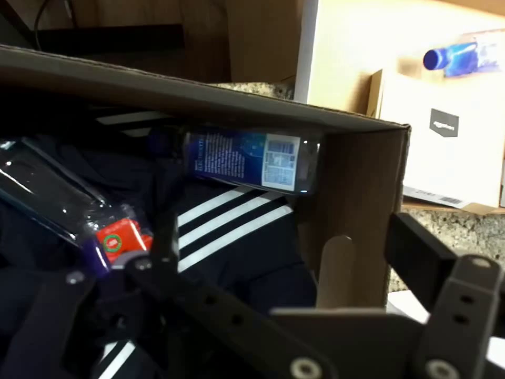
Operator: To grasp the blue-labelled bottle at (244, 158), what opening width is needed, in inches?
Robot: 2.1 inches
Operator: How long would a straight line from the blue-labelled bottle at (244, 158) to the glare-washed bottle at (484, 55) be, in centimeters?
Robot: Best guess: 47.9 centimeters.
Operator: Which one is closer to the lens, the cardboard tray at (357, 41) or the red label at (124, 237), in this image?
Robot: It looks like the red label is nearer.
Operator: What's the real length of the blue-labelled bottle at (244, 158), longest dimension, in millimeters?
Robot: Approximately 171 millimeters.
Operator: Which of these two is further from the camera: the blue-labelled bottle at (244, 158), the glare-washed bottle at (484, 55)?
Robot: Looks like the glare-washed bottle.
